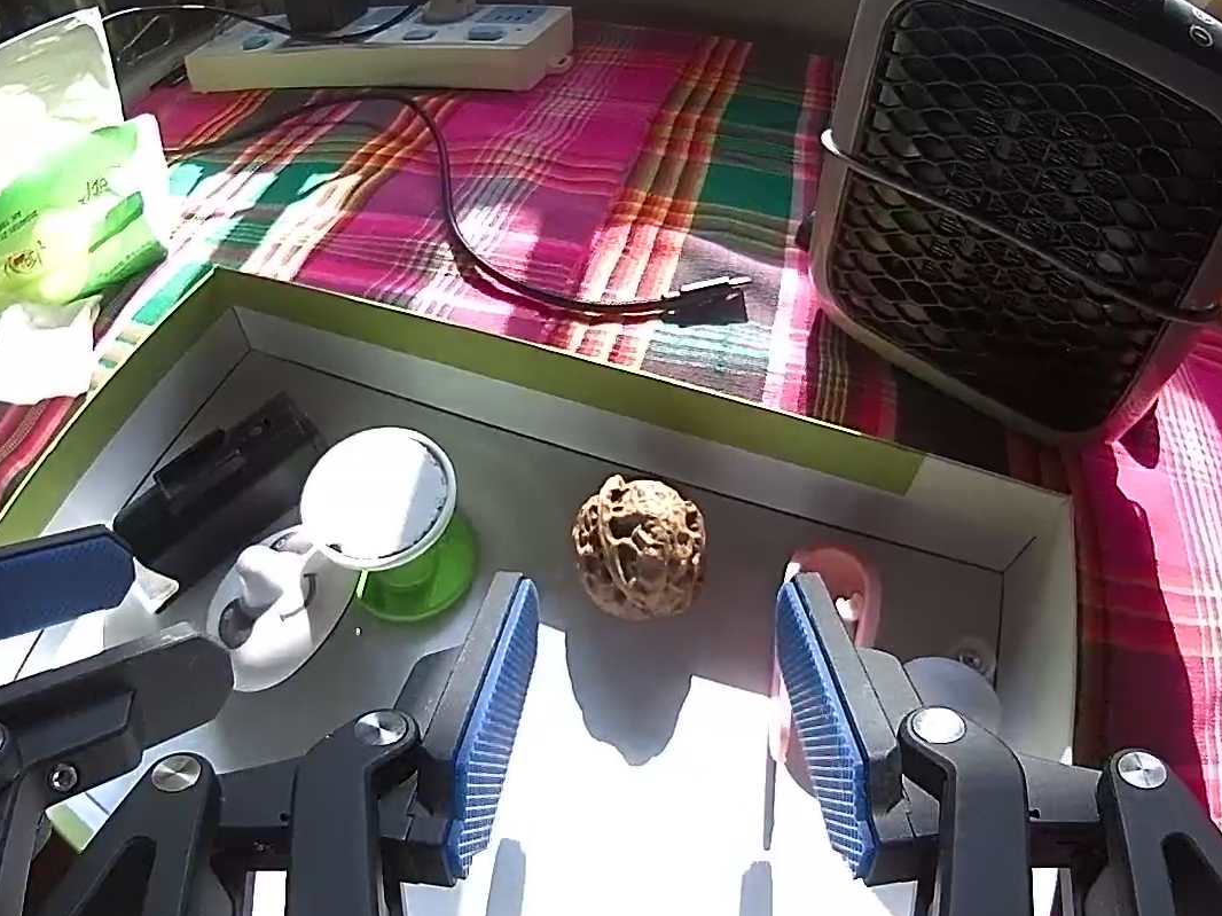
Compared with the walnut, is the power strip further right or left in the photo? left
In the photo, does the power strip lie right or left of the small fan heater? left
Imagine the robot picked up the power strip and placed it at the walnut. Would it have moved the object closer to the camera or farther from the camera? closer
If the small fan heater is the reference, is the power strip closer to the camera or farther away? farther
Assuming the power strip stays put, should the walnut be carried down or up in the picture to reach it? up
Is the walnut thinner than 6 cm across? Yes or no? yes
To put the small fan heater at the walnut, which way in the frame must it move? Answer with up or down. down
